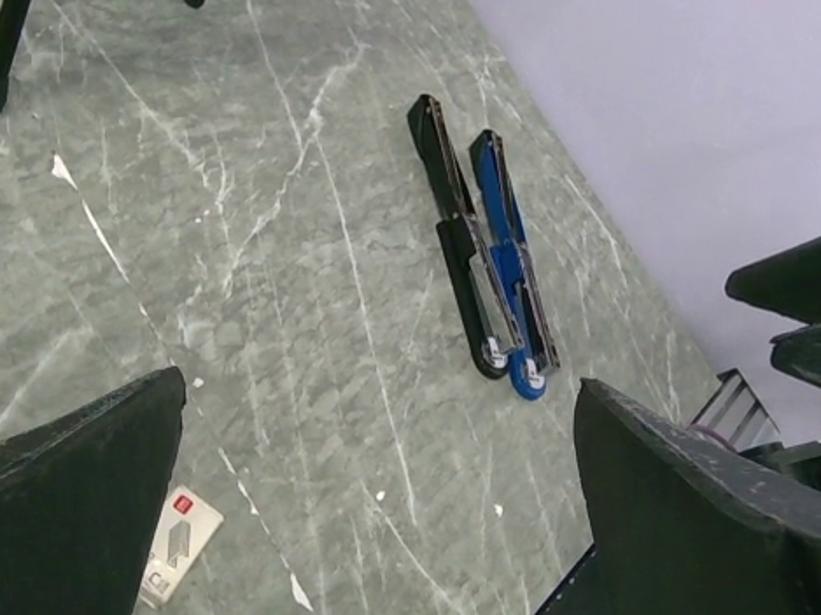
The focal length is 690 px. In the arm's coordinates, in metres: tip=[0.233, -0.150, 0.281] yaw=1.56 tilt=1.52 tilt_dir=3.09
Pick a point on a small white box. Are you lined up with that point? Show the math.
Small white box: pixel (186, 524)
Going straight down, the gripper lands at: (83, 611)
Offset right in the image ≈ 0.040 m
Offset up in the image ≈ 0.049 m
Image right, in the arm's axes = (cos(yaw), sin(yaw)) = (cos(1.56), sin(1.56)) = (0.011, 1.000)
Image up, in the arm's axes = (-sin(yaw), cos(yaw)) = (-1.000, 0.011)
Move = offset right × image right + offset up × image up = 0.040 × (0.011, 1.000) + 0.049 × (-1.000, 0.011) = (-0.049, 0.041) m
Target = tip + move = (0.233, -0.150) + (-0.049, 0.041) = (0.184, -0.109) m
Length of the move = √((-0.049)² + 0.041²) = 0.064 m
Lined up (within 0.02 m)? 0.064 ≥ 0.02, so no
